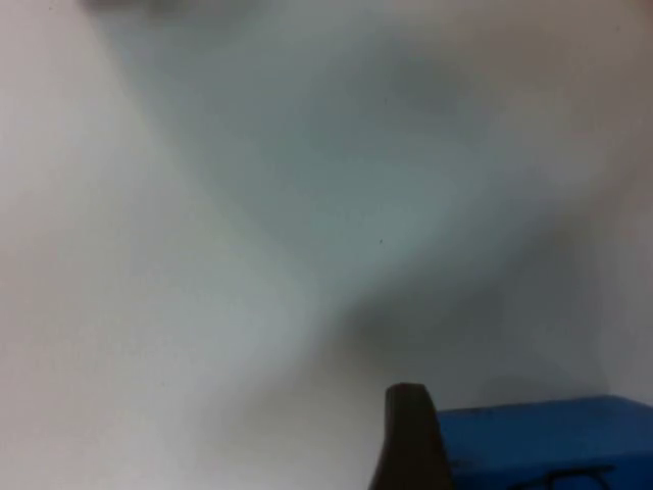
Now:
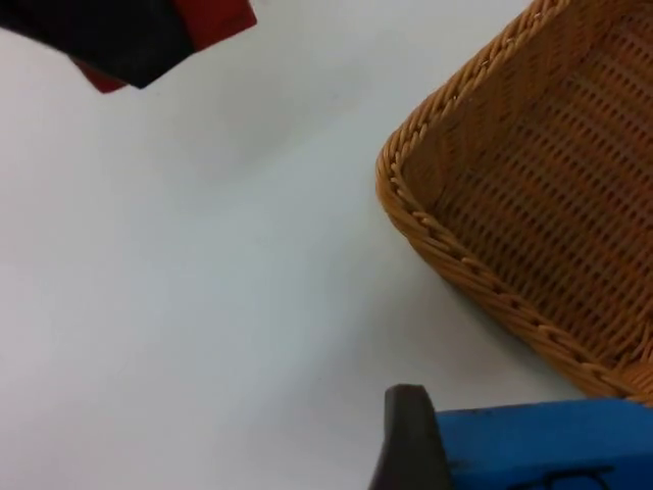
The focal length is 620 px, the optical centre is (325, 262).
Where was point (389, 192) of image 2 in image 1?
out of view
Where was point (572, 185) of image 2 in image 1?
out of view
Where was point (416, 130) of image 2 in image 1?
out of view
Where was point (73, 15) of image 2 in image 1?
moved
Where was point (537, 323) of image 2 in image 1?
out of view
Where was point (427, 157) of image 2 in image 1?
out of view
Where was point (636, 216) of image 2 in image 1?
out of view
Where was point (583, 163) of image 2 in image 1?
out of view
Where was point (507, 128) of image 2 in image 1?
out of view
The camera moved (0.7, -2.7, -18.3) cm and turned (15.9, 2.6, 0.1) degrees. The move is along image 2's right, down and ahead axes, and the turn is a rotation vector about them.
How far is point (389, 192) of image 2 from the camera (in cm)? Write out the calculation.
Same point in image 1: out of view, so can't triangulate
Depth ~ 29.2 cm
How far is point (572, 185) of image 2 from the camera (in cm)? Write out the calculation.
Same point in image 1: out of view, so can't triangulate
Depth ~ 36.3 cm
